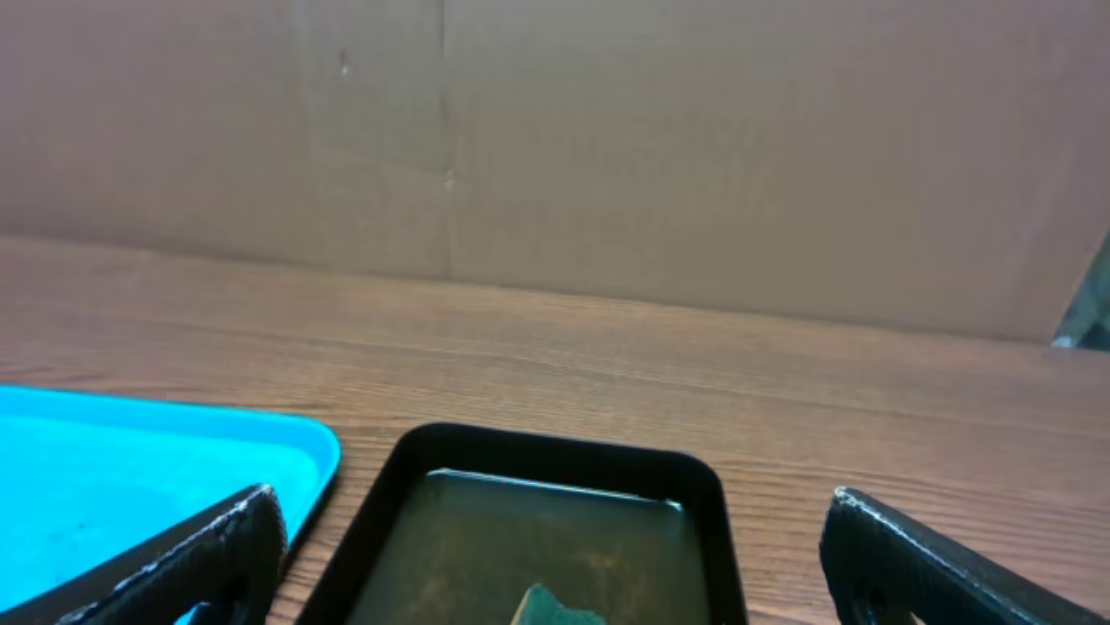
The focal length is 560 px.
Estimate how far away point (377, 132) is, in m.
0.58
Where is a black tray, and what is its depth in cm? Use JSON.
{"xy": [503, 511], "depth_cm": 33.4}
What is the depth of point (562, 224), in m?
0.61
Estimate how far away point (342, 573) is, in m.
0.26
